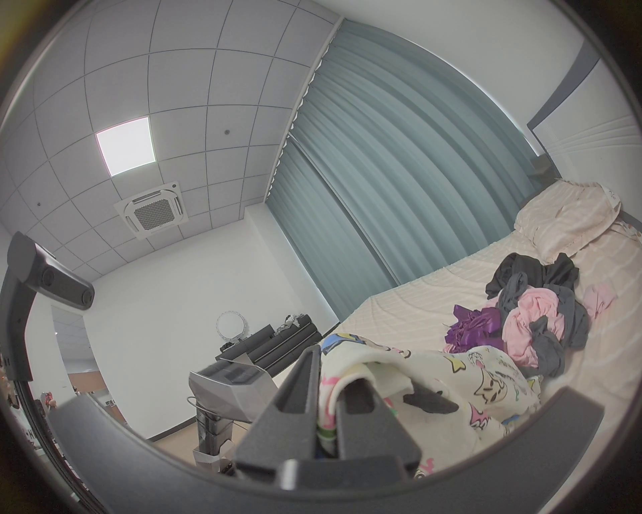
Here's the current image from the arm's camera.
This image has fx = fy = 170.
Prompt: Need depth of the spot at pixel <327, 119> from the camera.
A: 1.68 meters B: 0.41 meters C: 0.83 meters
Response: A: 1.68 meters

Prompt: Give me the depth of the spot at pixel <333, 245>.
A: 7.45 meters B: 1.39 meters C: 2.44 meters D: 4.26 meters
Response: C: 2.44 meters

Prompt: What's the camera depth reading for the spot at pixel <215, 355>?
A: 2.32 meters B: 3.32 meters
Response: A: 2.32 meters

Prompt: For this image, determine the depth of the spot at pixel <463, 236>.
A: 0.60 meters B: 1.18 meters C: 4.50 meters D: 2.31 meters
Response: B: 1.18 meters

Prompt: Pick the farther one: the spot at pixel <344, 265> or the spot at pixel <329, 131>.
A: the spot at pixel <329, 131> B: the spot at pixel <344, 265>
Response: B: the spot at pixel <344, 265>

